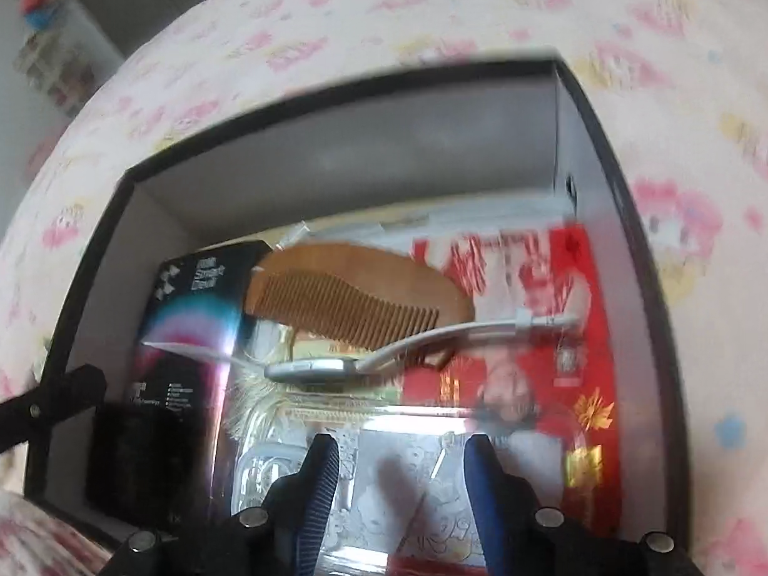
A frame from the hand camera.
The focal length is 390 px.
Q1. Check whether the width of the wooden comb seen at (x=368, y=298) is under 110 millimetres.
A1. yes

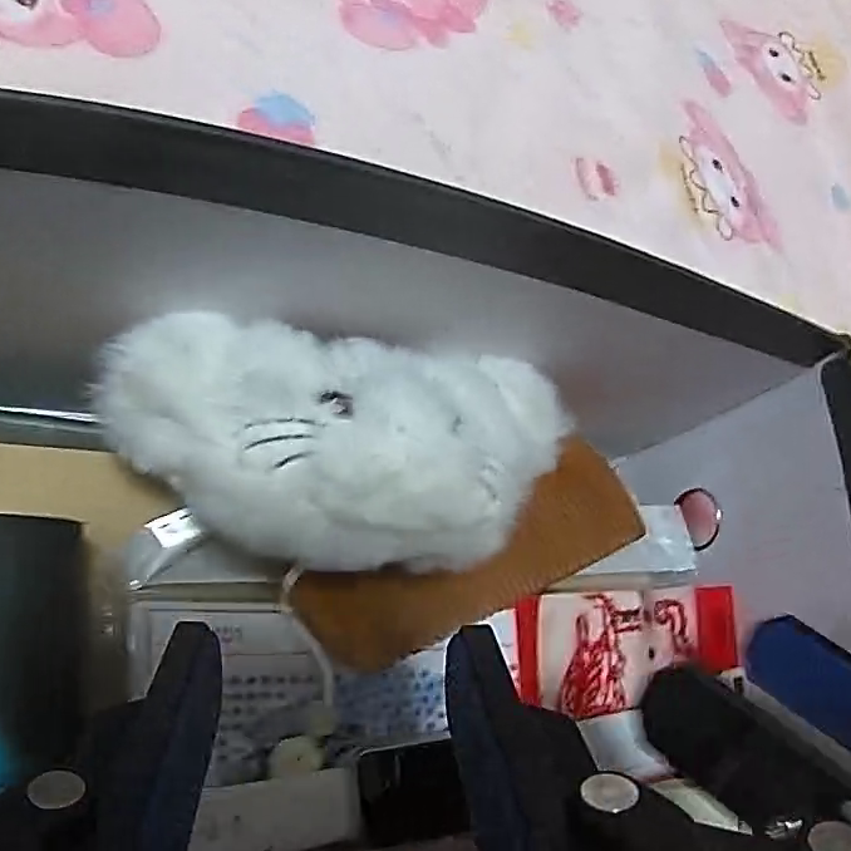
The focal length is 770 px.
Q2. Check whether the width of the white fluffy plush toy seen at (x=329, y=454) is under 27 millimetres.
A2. no

